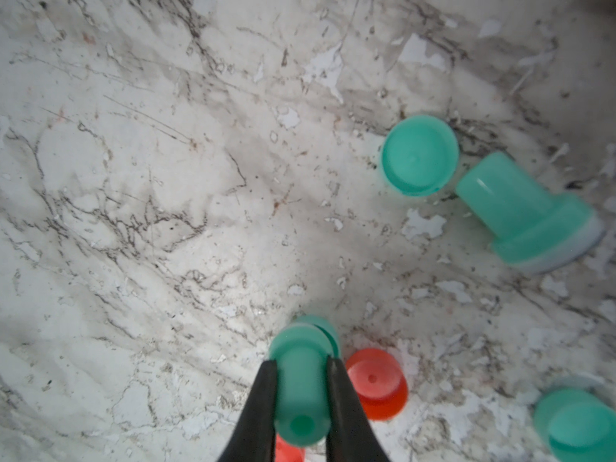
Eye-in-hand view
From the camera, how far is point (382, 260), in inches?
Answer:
4.3 inches
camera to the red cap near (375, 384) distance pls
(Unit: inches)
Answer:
4.6 inches
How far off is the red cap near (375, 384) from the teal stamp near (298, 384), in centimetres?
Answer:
5.2 centimetres
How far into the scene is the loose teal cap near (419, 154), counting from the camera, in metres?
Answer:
0.101 metres
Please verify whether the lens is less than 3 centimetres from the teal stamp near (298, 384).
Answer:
No
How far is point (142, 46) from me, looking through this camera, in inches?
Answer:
4.3 inches
